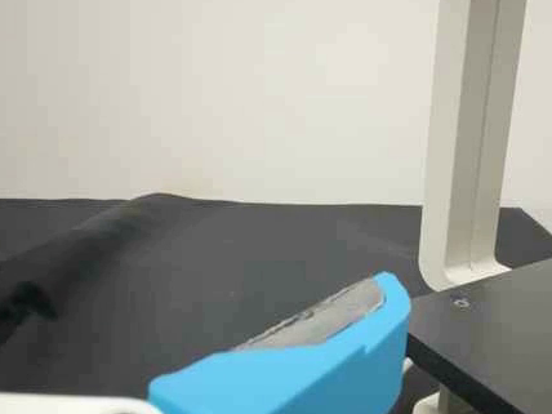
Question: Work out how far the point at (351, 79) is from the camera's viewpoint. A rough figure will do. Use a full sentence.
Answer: Looking through the camera, the point at (351, 79) is about 105 centimeters away.

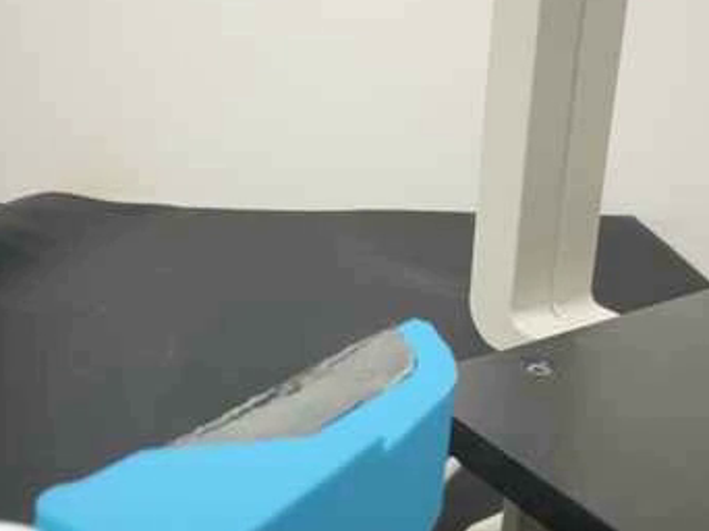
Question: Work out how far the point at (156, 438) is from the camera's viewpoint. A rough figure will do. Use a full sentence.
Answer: Looking through the camera, the point at (156, 438) is about 60 centimeters away.

